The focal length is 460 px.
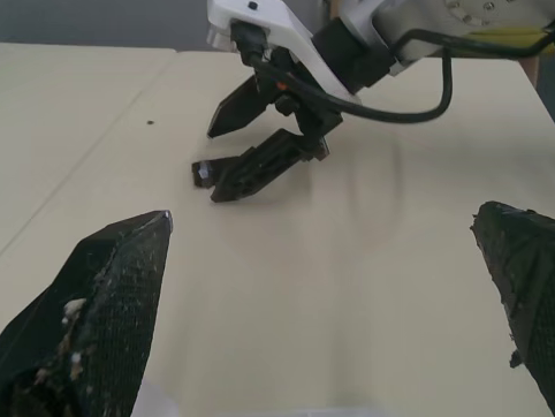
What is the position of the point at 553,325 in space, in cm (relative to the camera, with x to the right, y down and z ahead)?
(4.5, 1.9, 7.4)

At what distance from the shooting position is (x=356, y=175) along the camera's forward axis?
1.152ft

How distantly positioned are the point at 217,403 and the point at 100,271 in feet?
0.56

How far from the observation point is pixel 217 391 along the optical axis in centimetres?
22.6

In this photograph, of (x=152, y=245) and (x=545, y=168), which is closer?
(x=152, y=245)

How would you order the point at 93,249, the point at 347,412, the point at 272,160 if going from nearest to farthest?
the point at 93,249 → the point at 347,412 → the point at 272,160

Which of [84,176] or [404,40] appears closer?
[404,40]

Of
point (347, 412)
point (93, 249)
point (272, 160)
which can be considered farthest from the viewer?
point (272, 160)

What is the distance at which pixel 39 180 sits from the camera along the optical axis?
395 mm

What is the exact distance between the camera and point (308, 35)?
0.913 ft

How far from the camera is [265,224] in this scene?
31.7cm

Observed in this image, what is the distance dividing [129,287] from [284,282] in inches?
8.02

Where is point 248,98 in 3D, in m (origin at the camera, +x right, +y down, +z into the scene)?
(-0.023, -0.087, 0.359)

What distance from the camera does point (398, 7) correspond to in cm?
25.9

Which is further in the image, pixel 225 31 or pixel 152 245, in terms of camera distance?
pixel 225 31

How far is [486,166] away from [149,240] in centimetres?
32.3

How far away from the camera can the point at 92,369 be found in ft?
0.21

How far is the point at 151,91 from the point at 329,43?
0.970 feet

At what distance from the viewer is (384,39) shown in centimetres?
27.7

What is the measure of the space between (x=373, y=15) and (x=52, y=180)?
294 mm

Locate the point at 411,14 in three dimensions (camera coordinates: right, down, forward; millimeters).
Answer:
(79, -114, 259)

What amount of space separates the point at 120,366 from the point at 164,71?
1.761ft

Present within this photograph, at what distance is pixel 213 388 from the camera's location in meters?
0.23
